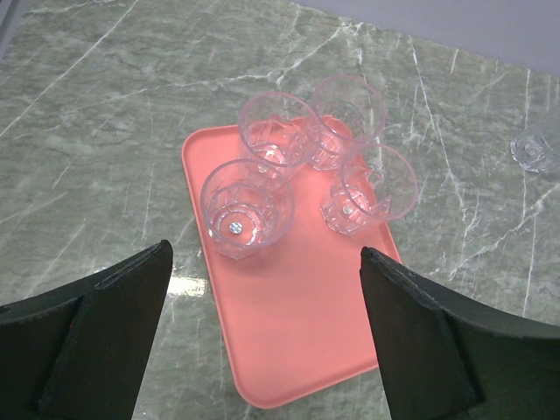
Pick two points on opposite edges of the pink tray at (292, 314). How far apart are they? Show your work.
True span ≈ 22.1 cm
Edge pixels: (209, 275), (389, 232)
Span in pixels = sqrt((389 - 209)^2 + (275 - 232)^2) = 185 px
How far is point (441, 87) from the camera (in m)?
0.540
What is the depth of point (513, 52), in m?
0.590
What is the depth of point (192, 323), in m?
0.344
